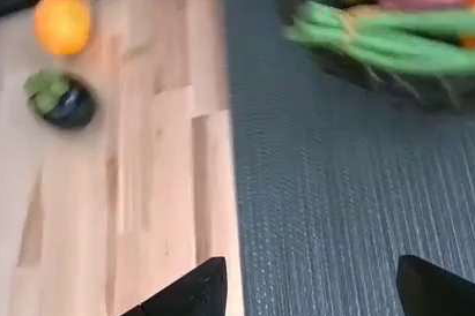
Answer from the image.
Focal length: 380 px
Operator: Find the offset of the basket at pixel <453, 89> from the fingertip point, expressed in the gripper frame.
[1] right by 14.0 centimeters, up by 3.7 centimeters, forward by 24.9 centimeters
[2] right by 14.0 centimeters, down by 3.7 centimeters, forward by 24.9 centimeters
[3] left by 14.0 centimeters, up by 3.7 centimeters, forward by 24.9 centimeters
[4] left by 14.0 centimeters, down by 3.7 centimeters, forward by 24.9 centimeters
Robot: 1
